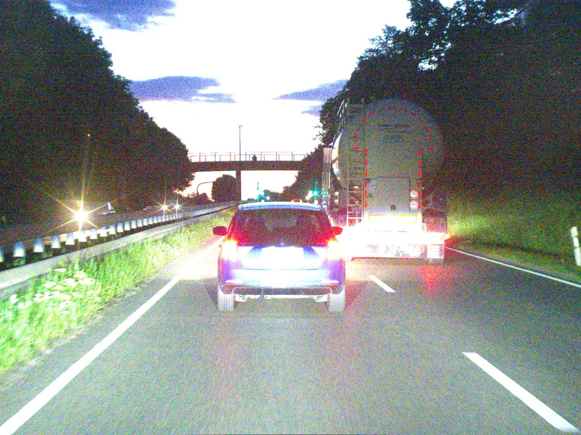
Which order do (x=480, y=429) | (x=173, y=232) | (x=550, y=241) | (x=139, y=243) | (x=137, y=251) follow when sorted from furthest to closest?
(x=550, y=241) > (x=173, y=232) > (x=139, y=243) > (x=137, y=251) > (x=480, y=429)

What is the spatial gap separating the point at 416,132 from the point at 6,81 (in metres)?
36.7

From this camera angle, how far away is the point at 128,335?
13560 mm

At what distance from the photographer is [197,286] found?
20.5 metres

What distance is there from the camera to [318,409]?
29.5 ft

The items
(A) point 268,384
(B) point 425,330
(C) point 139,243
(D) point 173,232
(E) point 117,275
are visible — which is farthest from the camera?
(D) point 173,232

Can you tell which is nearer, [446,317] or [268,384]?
[268,384]

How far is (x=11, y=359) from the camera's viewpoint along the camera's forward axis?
35.1 ft

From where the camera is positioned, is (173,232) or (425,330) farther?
(173,232)

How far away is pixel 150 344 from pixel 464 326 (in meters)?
4.15

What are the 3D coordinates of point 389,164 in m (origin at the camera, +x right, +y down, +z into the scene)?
(2.21, -1.17, 27.75)

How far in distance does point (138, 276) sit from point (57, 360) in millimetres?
7955

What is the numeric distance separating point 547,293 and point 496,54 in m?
42.2

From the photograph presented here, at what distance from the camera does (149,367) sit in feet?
36.5

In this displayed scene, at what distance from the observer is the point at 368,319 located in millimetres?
15470

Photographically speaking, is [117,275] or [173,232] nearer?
[117,275]

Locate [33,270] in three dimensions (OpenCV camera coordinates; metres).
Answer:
(-2.86, 0.59, 13.82)

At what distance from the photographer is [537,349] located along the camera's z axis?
1279 cm

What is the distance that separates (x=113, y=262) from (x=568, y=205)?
2851 cm

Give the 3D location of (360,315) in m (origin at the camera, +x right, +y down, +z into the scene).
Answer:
(0.90, 1.25, 16.01)

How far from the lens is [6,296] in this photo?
12.5m

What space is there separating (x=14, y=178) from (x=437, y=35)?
30.2 metres

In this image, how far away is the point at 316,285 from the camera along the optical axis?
1497 cm
